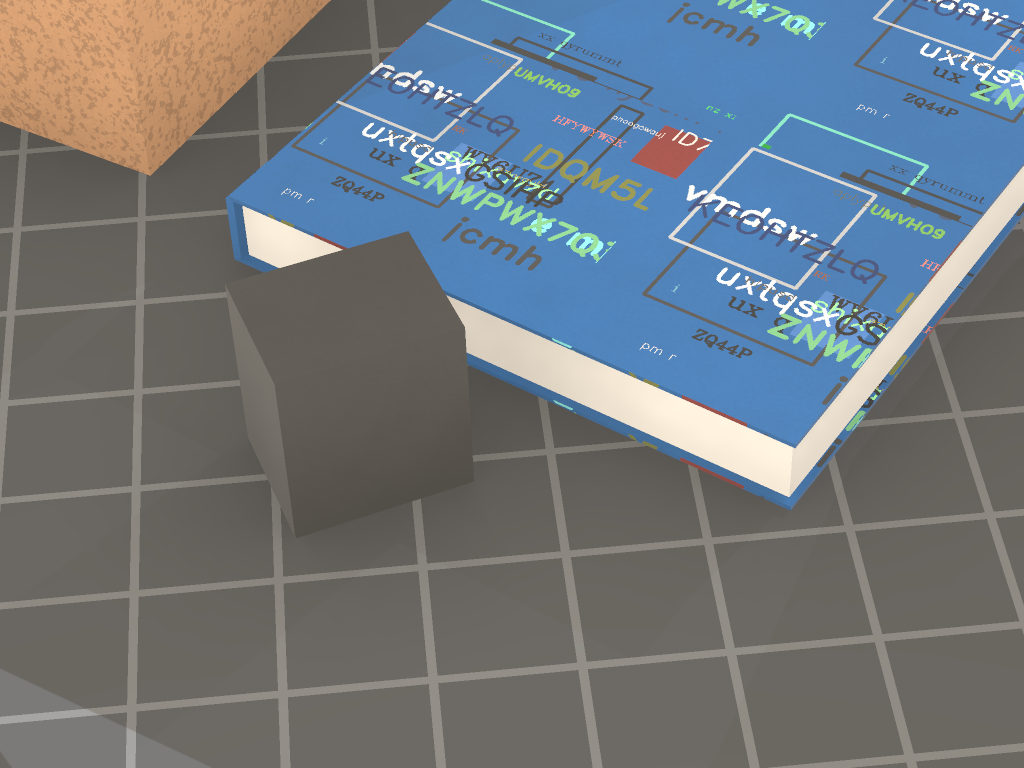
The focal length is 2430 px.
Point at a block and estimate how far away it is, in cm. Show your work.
Location: (353, 382)
Endpoints: (320, 256), (392, 507)
Span in the image = sqrt((392 - 320)^2 + (507 - 256)^2) = 261 px
Physical span ≈ 5.0 cm
Depth = focal length * physical span / span in the image = 2430 * 5.0 / 261 = 46.6 cm
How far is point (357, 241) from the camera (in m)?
0.490
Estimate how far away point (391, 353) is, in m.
0.435
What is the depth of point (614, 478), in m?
0.466
